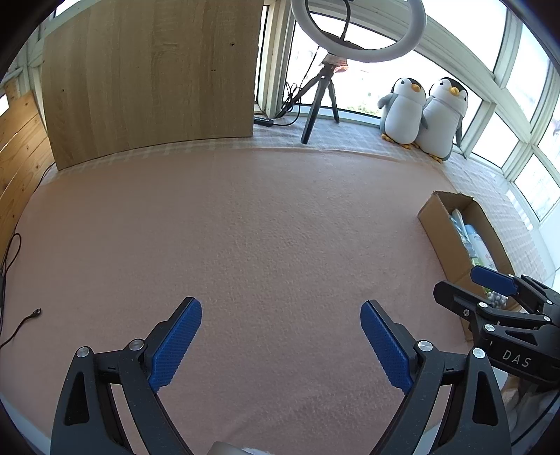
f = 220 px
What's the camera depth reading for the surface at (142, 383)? About 4.6cm.
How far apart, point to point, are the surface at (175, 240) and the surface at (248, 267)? About 10.5cm.
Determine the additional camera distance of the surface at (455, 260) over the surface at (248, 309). About 3.4cm.
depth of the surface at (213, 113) About 36.7cm.
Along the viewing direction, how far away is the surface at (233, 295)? About 22.8cm.
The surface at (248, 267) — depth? About 25.1cm.
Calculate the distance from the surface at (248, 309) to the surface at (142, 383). About 17.8cm.
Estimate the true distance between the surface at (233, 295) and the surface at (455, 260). About 32.7cm.
